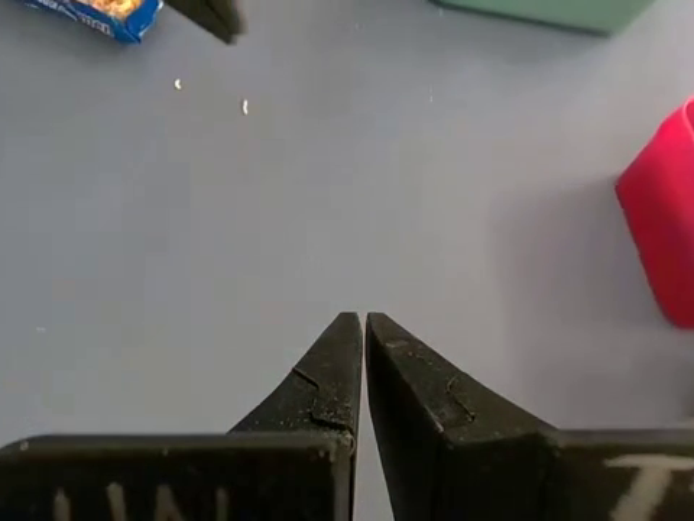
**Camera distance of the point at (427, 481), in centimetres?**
Estimated at 6.5cm.

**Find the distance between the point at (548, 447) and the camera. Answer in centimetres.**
Estimated at 3.7cm.

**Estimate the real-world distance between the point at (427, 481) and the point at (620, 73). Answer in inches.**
I get 16.0in.

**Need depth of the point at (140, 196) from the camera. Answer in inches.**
10.4in or so.

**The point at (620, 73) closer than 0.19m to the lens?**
nope

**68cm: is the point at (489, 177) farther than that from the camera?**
nope

